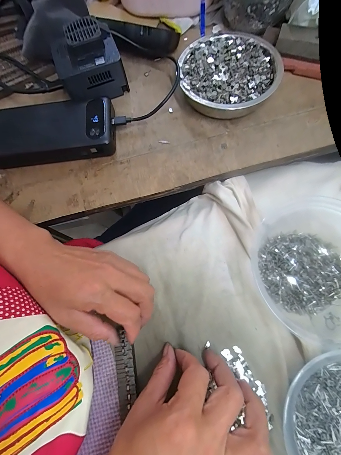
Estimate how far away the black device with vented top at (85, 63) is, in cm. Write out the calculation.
Endpoints: (85, 16), (112, 99)
Actual size ~ 11.0 cm
Apparent size = sqrt((112 - 85)**2 + (99 - 16)**2) = 87 px
Focal length ~ 220 px
Depth = focal length * actual size / apparent size = 220 * 11.0 / 87 = 27.8 cm
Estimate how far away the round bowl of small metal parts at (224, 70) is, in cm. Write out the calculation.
Endpoints: (180, 74), (283, 74)
Actual size ~ 12.8 cm
Apparent size = 283 - 180 = 103 px
Depth = focal length * actual size / apparent size = 220 * 12.8 / 103 = 27.3 cm
